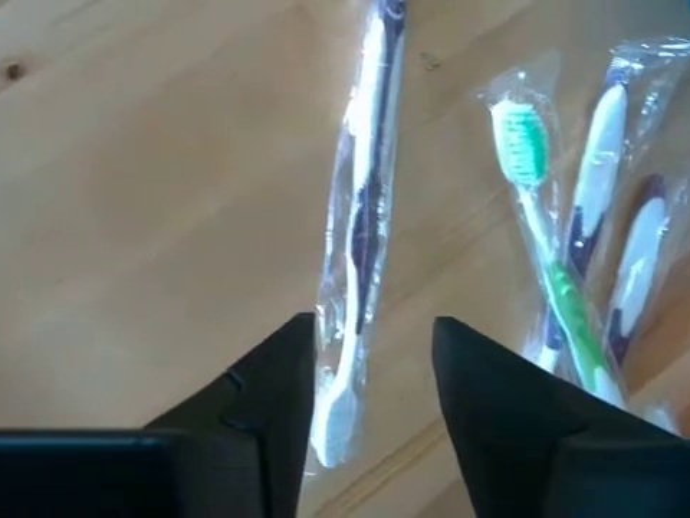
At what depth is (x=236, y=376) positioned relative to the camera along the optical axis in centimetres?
7.4

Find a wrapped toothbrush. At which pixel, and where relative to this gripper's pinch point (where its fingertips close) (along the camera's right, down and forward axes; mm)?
(357, 229), offset (-3, -31, 63)

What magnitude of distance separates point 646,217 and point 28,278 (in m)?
0.241

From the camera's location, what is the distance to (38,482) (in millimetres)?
34

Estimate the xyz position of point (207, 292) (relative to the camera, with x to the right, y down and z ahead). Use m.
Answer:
(-0.049, 0.012, 0.165)

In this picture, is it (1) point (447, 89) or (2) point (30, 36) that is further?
(1) point (447, 89)

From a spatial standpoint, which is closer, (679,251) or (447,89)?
(447,89)

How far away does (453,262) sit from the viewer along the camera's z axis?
186 mm

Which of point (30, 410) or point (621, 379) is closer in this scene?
point (30, 410)

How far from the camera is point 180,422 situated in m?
0.060

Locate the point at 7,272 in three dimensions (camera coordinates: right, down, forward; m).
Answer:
(-0.110, 0.004, 0.148)

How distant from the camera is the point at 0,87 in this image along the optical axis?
0.141 meters

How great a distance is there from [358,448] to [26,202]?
14.9cm

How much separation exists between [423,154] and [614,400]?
0.130 m

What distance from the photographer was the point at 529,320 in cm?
19.9

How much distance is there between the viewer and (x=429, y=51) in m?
0.173

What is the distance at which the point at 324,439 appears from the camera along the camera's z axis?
0.180 meters

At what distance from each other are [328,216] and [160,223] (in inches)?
2.32
